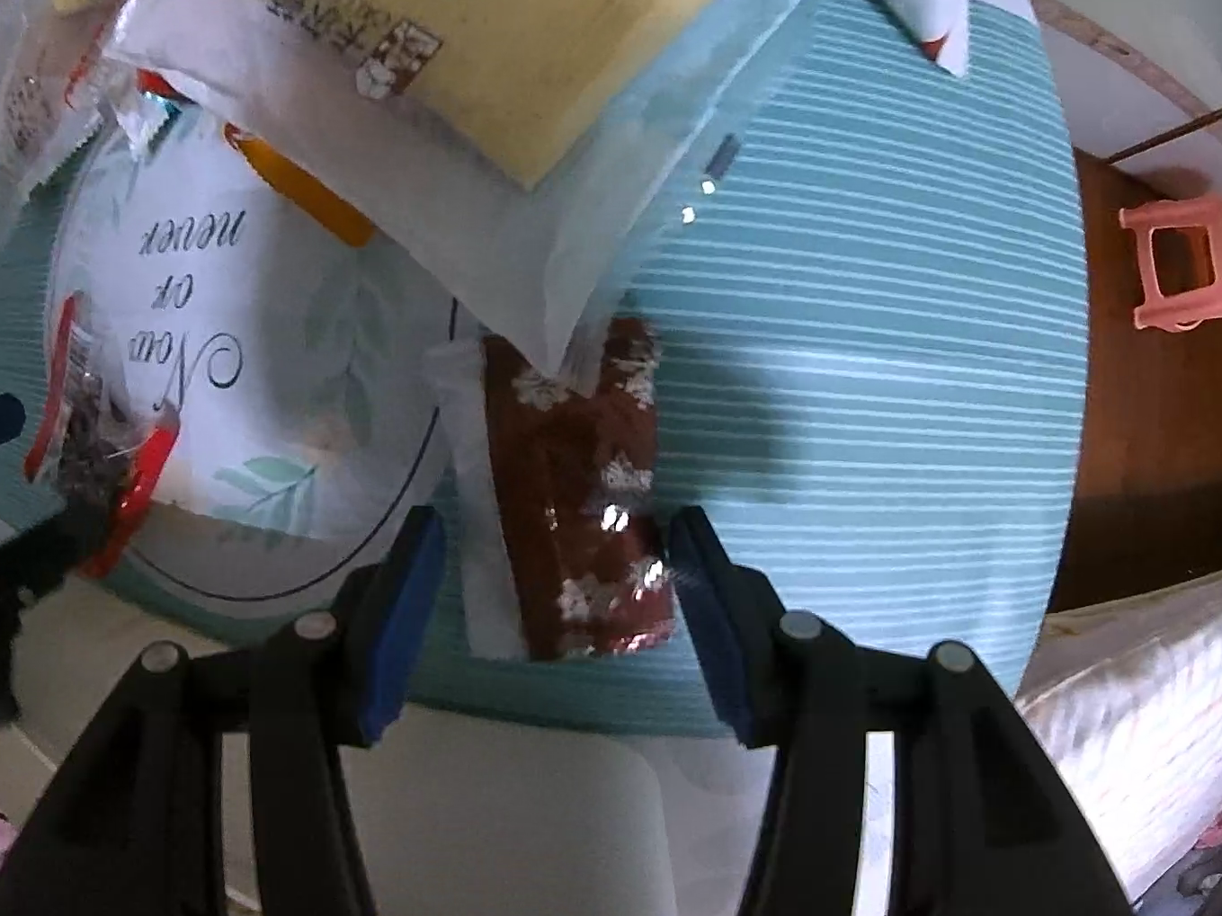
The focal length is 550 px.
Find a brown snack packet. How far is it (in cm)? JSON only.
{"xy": [589, 493], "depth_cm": 11.3}
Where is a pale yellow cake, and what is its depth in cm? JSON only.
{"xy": [499, 19], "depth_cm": 8.7}
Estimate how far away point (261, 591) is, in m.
0.144
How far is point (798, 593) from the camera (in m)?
0.123
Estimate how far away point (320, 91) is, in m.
0.099
